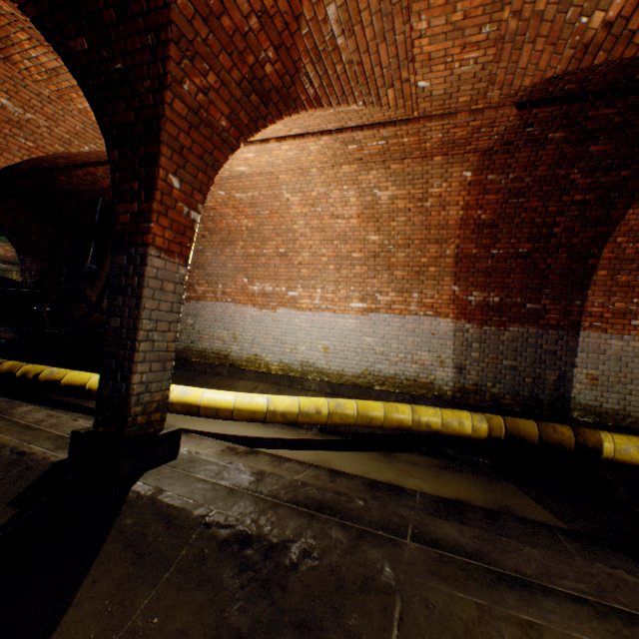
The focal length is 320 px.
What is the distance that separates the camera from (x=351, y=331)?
284 inches

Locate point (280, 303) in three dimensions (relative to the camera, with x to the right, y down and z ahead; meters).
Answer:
(-0.97, -0.41, 7.88)

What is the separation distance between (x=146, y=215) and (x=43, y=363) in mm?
9298

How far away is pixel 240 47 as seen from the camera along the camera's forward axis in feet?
8.98

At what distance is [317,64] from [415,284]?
445cm

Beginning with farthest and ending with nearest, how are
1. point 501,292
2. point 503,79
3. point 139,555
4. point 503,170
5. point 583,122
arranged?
point 501,292 → point 503,170 → point 583,122 → point 503,79 → point 139,555

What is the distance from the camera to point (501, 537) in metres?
2.21

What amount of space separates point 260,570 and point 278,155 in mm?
5613

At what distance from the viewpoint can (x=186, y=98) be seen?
2.67 meters

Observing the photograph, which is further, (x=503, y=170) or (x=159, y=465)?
(x=503, y=170)

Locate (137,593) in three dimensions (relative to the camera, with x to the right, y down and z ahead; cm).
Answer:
(-99, 148, 173)

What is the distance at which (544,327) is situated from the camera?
593 cm

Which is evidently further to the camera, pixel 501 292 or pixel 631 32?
pixel 501 292

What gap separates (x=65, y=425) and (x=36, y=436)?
1.23 feet

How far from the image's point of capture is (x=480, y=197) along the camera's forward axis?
5637 millimetres

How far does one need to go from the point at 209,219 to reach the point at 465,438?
7351 mm

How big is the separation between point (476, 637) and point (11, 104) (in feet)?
25.2

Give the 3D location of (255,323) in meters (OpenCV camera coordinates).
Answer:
(-1.63, 0.11, 8.10)

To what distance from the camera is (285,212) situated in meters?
7.09

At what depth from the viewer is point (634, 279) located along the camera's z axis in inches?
215

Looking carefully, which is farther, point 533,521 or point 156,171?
point 533,521

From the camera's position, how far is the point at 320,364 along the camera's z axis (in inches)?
292

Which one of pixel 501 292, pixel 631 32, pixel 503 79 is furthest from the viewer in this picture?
pixel 501 292
